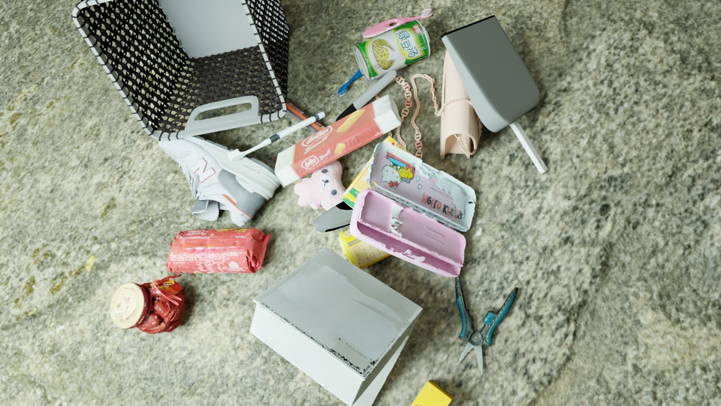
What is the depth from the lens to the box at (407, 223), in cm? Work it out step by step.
Opposite edges: (355, 199), (466, 245)
Physical size across the view ≈ 17.8 cm
Size in the image = √((466 − 355)² + (245 − 199)²) = 120 px
Focal length ≈ 520 px
Depth = focal length × physical size / size in the image = 520 × 17.8 / 120 = 77.1 cm
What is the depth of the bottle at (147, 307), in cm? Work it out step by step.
Opposite edges: (110, 304), (185, 304)
Physical size across the view ≈ 12.1 cm
Size in the image = 185 − 110 = 75 px
Depth = focal length × physical size / size in the image = 520 × 12.1 / 75 = 83.9 cm
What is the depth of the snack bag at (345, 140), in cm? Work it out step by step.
Opposite edges: (274, 174), (397, 108)
Physical size across the view ≈ 23.0 cm
Size in the image = √((397 − 274)² + (174 − 108)²) = 140 px
Depth = focal length × physical size / size in the image = 520 × 23.0 / 140 = 85.4 cm
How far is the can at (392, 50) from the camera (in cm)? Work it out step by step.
Opposite edges: (357, 65), (428, 36)
Physical size across the view ≈ 13.3 cm
Size in the image = √((428 − 357)² + (65 − 36)²) = 77 px
Depth = focal length × physical size / size in the image = 520 × 13.3 / 77 = 89.8 cm
